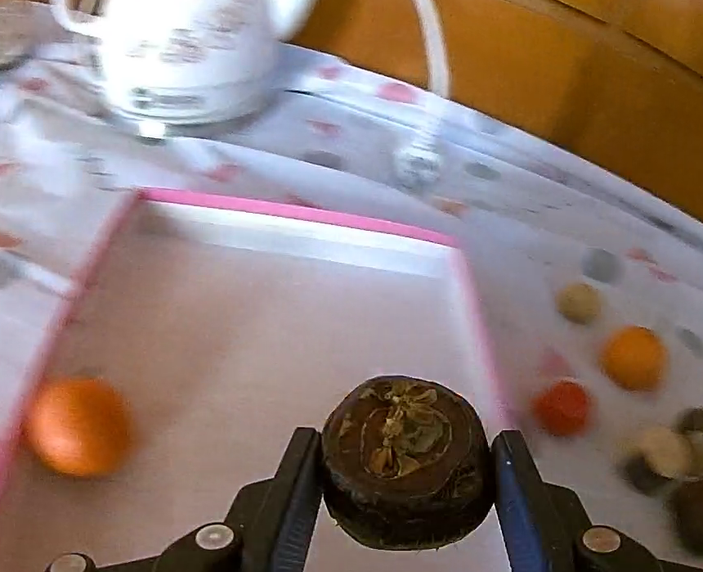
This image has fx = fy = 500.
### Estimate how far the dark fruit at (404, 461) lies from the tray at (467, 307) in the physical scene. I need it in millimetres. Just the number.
153

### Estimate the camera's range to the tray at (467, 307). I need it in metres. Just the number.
0.245

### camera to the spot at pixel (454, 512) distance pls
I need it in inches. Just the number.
3.8

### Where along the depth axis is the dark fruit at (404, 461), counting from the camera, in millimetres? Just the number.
102

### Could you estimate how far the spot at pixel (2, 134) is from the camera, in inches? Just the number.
12.8

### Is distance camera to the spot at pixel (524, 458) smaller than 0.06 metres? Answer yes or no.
no

